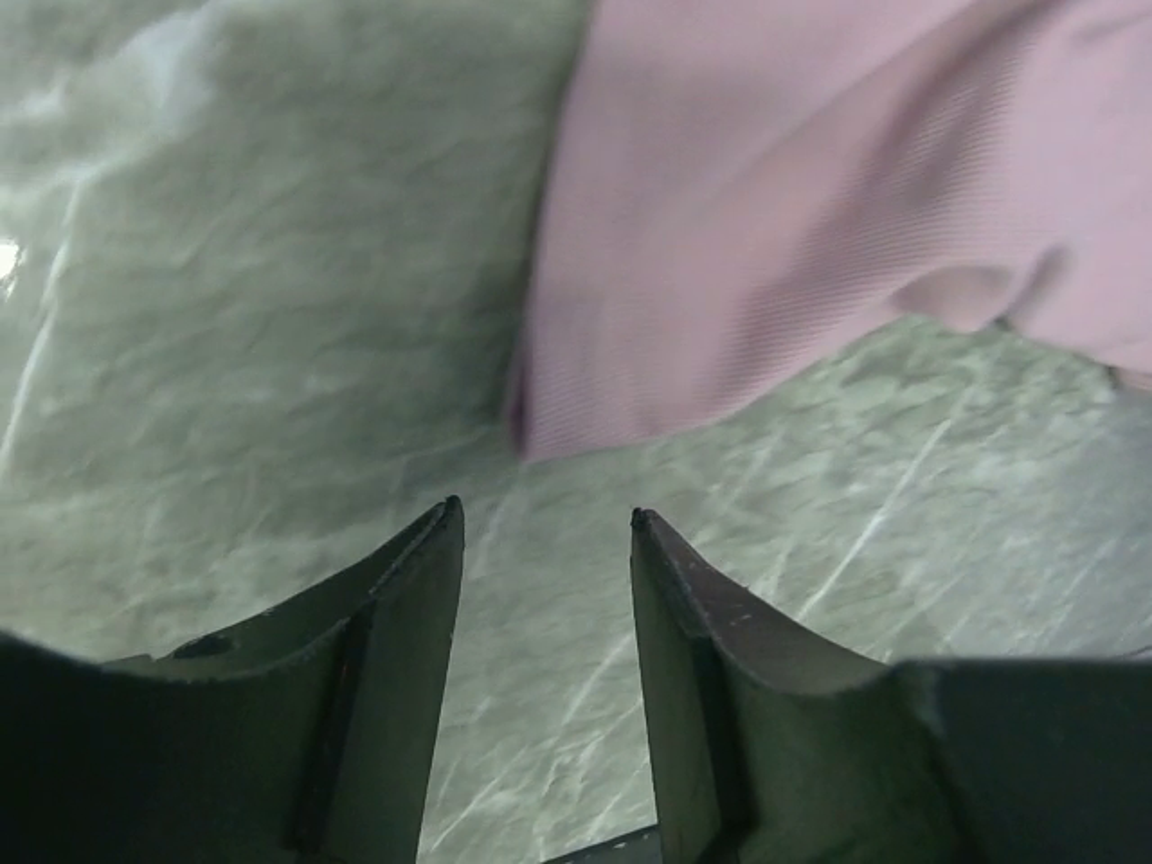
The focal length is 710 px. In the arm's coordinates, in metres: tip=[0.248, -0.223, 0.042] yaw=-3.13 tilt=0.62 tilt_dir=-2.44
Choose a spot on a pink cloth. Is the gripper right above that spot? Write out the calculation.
Pink cloth: pixel (785, 175)
Spot straight below the gripper: (488, 452)
Gap right in the image ≈ 0.074 m
Gap up in the image ≈ 0.061 m
Image right, in the arm's axes = (cos(yaw), sin(yaw)) = (cos(-3.13), sin(-3.13)) = (-1.000, -0.012)
Image up, in the arm's axes = (-sin(yaw), cos(yaw)) = (0.012, -1.000)
Move = gap right × image right + gap up × image up = 0.074 × (-1.000, -0.012) + 0.061 × (0.012, -1.000) = (-0.073, -0.062) m
Target = tip + move = (0.248, -0.223) + (-0.073, -0.062) = (0.175, -0.285) m
Distance to move = √((-0.073)² + (-0.062)²) = 0.096 m
Lined up (within 0.02 m)? 0.096 ≥ 0.02, so no
